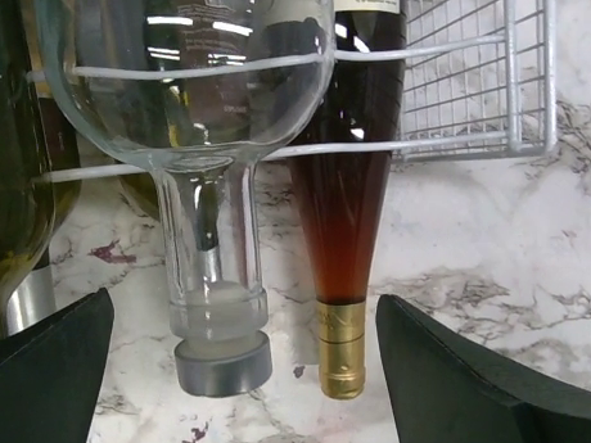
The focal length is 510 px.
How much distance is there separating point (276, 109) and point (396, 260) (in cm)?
23.1

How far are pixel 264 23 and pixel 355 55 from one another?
100mm

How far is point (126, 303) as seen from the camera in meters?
0.307

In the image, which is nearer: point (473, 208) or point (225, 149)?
point (225, 149)

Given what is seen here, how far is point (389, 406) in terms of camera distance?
0.366 m

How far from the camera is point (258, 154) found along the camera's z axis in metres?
0.157

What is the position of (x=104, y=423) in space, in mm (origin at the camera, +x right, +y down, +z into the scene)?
(-122, 129, 309)

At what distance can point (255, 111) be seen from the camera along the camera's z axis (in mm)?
145

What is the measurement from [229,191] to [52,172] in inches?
2.49

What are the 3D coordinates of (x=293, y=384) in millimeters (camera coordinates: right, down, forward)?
(-2, 113, 343)

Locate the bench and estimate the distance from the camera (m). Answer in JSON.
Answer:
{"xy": [571, 313], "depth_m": 0.405}

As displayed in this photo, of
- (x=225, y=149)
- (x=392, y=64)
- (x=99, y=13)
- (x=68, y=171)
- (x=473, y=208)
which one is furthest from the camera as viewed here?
(x=473, y=208)

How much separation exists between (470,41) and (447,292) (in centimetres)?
19.1

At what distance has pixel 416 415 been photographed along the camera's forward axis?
0.373 ft

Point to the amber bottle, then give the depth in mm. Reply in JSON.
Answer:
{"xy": [339, 224], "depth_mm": 283}

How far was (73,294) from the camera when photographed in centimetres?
29.8

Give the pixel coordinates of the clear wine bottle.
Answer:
(185, 44)

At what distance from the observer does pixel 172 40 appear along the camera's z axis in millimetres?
129

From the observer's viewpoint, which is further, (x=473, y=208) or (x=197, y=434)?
(x=473, y=208)

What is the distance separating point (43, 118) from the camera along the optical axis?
16.1 cm
